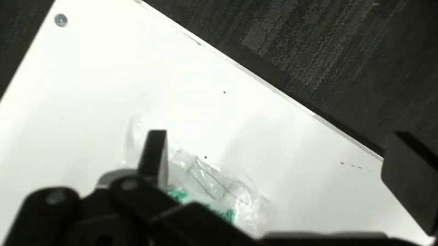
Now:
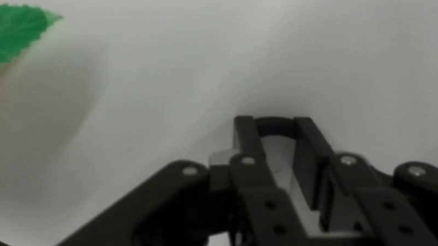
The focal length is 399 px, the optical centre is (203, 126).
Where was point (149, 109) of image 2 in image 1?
out of view
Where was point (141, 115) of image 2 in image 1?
out of view
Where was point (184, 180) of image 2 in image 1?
on the gripper
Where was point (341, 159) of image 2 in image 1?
on the gripper
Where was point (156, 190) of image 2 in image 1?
on the gripper
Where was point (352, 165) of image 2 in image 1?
on the gripper
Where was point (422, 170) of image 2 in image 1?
on the gripper
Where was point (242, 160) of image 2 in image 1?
on the gripper
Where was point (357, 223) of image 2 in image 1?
on the gripper
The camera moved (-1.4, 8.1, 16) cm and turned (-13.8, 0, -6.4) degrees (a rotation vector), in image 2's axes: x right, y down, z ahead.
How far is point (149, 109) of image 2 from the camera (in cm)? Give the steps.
In image 1: out of view, so can't triangulate
Estimated depth ≈ 16.1 cm
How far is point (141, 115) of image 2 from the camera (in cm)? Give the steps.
In image 1: out of view, so can't triangulate
Estimated depth ≈ 16.2 cm
